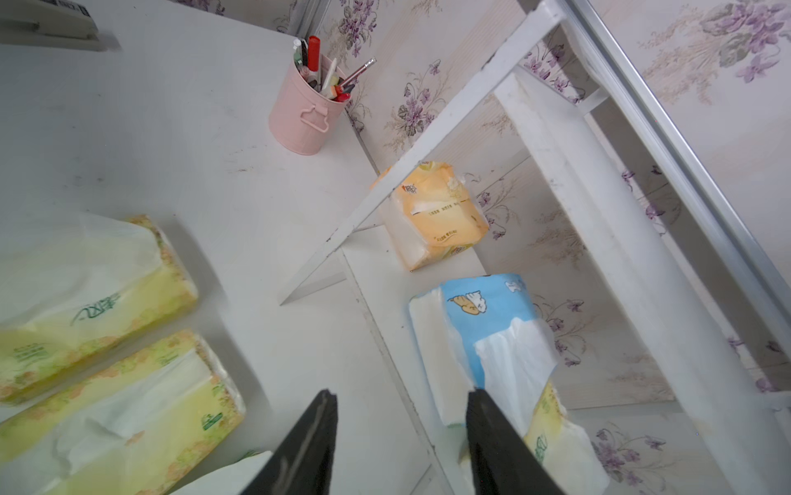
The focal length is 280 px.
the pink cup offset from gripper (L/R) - 15 cm left
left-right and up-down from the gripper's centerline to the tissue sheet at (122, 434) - 20 cm left; 11 cm down
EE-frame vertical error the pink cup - 6 cm up
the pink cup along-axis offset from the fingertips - 40 cm
